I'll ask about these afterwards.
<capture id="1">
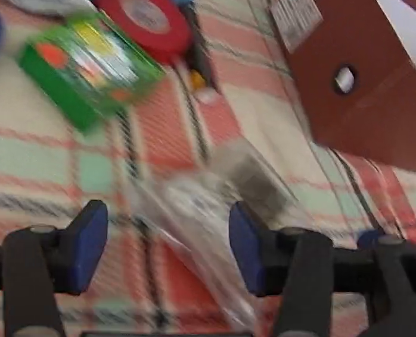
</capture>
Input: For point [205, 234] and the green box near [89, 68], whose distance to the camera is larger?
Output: green box near [89, 68]
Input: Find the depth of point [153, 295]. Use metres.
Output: 0.192
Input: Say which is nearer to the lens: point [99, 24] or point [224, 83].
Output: point [99, 24]
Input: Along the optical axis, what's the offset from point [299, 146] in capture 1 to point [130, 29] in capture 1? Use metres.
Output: -0.068
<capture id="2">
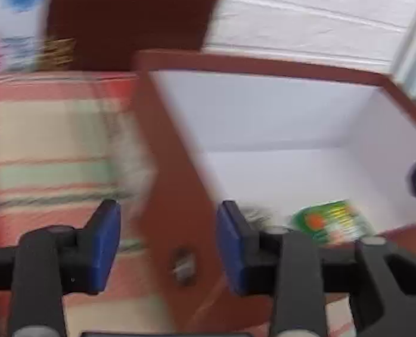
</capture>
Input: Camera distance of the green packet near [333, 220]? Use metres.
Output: 0.369
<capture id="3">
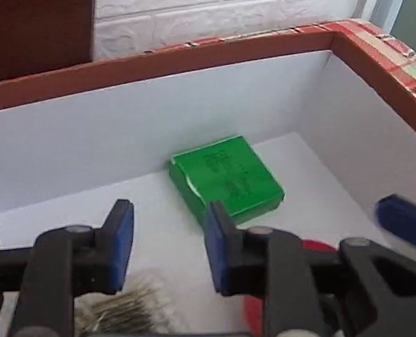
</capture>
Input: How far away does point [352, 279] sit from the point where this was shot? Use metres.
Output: 0.088
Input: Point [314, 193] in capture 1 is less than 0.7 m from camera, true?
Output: Yes.
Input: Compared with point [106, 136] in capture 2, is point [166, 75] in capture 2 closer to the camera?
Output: Yes.
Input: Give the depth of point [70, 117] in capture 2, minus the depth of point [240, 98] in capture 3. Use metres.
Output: 0.084
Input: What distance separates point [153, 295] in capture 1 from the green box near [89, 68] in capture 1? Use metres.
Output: 0.120
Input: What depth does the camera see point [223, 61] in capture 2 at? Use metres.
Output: 0.348
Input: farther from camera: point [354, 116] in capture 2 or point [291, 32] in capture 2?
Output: point [291, 32] in capture 2
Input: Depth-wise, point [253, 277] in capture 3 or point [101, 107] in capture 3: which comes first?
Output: point [253, 277] in capture 3
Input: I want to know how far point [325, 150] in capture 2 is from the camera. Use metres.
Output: 0.490
